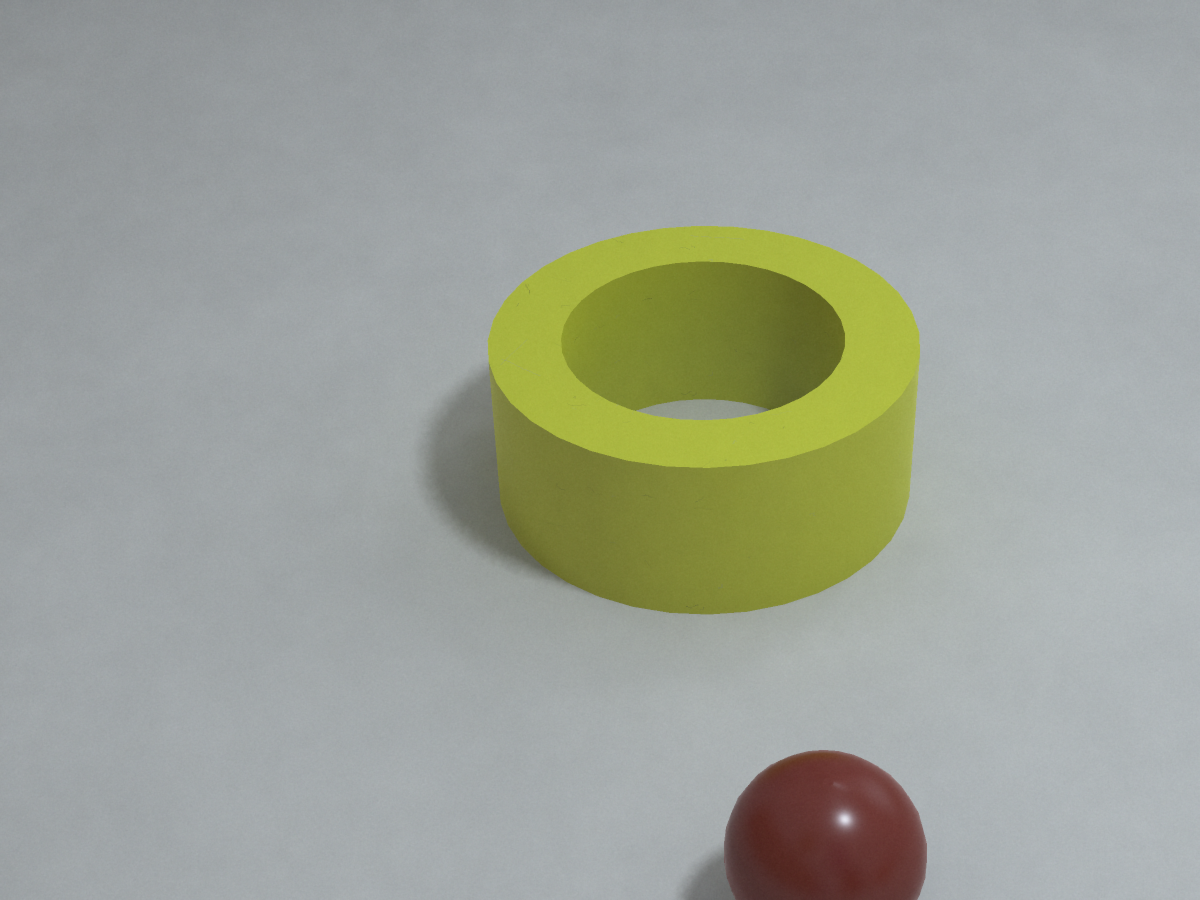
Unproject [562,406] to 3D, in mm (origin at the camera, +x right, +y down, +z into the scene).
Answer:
(-10, -11, 503)

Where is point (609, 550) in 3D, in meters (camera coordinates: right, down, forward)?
(0.002, 0.026, 0.504)

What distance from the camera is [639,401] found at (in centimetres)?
58.1

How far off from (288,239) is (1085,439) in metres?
0.275

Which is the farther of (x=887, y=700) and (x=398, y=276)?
(x=398, y=276)

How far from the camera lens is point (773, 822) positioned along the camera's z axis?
0.401 metres

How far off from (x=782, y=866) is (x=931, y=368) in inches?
9.18

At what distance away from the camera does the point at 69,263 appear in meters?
0.661

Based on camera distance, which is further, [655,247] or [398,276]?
[398,276]

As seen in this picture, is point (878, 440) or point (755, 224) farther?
point (755, 224)

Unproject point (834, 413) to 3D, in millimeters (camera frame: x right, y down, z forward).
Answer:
(59, -9, 496)

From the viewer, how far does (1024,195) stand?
2.211ft

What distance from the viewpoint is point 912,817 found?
0.407 m

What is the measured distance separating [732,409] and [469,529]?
0.092 m

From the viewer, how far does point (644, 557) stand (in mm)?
501

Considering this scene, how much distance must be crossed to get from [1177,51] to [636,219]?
23.9 centimetres

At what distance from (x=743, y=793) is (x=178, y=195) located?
1.213ft

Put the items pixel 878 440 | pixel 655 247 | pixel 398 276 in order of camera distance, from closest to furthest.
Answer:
pixel 878 440, pixel 655 247, pixel 398 276

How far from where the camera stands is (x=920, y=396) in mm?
583

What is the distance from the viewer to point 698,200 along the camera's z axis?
0.679m

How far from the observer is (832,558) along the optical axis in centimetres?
51.0

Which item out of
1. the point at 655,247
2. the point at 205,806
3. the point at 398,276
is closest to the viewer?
the point at 205,806

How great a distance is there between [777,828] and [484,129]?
389 mm
